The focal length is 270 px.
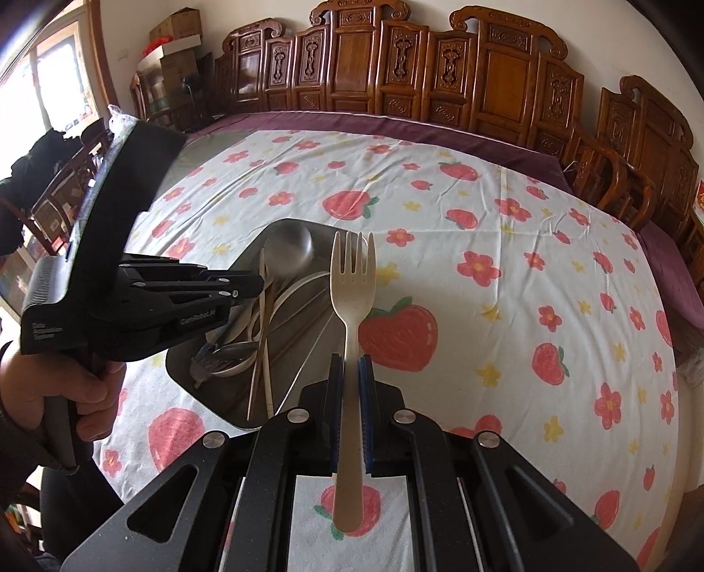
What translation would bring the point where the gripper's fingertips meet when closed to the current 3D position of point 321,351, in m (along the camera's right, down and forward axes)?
(-0.022, 0.004, 0.069)

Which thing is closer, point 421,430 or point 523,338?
point 421,430

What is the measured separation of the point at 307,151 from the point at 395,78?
816 mm

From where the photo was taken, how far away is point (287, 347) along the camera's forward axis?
256 mm

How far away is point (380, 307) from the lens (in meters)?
0.279

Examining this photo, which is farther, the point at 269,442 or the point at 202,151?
the point at 202,151

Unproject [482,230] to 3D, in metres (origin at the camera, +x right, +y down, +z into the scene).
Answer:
(0.190, -0.096, 0.349)

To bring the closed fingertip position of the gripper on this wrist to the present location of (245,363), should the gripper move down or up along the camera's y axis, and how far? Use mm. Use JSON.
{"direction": "down", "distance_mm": 22}

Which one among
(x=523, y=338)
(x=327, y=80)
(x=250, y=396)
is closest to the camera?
(x=250, y=396)

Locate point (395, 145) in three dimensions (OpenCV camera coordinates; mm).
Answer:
(101, -339, 534)

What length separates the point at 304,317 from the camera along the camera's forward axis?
0.905 feet

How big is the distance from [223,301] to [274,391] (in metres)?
0.124

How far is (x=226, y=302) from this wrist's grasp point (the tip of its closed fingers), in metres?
0.079

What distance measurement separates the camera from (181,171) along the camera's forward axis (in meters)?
0.569

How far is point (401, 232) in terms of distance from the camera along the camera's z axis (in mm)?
349

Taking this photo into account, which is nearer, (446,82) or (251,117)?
(446,82)

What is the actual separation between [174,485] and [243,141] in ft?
2.659

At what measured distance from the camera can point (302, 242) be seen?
298 mm

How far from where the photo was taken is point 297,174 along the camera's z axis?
46.5 centimetres

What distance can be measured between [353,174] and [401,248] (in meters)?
0.207

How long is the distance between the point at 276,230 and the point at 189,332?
0.659 feet

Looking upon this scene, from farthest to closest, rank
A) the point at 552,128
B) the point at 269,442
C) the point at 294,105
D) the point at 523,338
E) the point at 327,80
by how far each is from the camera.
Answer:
the point at 294,105 → the point at 327,80 → the point at 552,128 → the point at 523,338 → the point at 269,442

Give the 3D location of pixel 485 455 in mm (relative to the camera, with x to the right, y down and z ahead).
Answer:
(37, 43, 57)

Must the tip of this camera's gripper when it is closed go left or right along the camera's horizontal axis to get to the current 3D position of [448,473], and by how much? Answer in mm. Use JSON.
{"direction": "right", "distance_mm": 23}

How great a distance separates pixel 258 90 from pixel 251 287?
5.405ft

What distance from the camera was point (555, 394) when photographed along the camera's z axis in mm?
203

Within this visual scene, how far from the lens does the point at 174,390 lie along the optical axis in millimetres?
227
